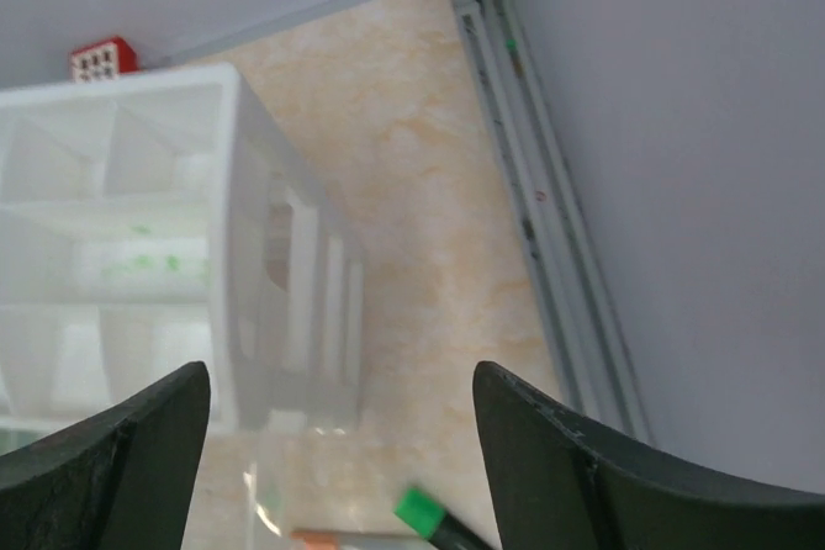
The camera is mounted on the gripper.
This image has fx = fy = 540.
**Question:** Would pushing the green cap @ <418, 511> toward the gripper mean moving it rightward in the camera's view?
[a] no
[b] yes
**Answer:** [a]

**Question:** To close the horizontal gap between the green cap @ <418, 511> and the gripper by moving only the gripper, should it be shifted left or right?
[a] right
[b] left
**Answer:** [a]

